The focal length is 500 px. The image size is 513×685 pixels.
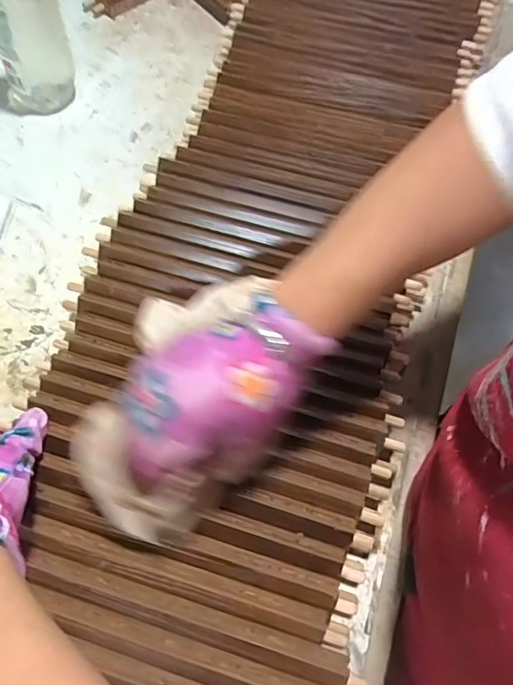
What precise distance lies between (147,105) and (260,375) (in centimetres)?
46.9

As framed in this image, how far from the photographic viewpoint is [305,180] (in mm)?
509

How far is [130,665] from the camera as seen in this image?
11.25 inches

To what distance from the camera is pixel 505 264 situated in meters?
0.47

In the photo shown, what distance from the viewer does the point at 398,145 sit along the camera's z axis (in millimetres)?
529

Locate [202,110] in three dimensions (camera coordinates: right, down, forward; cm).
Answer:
(-6.1, -24.9, 56.9)

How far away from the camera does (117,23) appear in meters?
0.70

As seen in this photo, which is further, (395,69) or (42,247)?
(395,69)

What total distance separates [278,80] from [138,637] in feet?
1.85

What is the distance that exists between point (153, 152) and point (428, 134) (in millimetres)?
354

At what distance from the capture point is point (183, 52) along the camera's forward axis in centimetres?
68.8

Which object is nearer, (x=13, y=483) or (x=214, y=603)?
(x=13, y=483)

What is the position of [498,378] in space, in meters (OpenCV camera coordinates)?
(0.105, 0.017, 0.224)

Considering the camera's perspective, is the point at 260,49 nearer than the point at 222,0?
Yes

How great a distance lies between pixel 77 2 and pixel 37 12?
23.4cm

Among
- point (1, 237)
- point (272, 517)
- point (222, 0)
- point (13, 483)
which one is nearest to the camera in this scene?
point (13, 483)

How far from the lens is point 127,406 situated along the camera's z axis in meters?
0.30

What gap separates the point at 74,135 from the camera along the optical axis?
1.941ft

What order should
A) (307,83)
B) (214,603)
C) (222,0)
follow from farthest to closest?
(222,0)
(307,83)
(214,603)

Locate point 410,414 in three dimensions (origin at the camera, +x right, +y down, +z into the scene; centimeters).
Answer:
(13.1, 6.4, 43.6)

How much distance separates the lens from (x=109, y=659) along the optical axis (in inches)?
11.23

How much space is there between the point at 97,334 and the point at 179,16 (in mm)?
551

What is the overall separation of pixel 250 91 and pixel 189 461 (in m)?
0.45
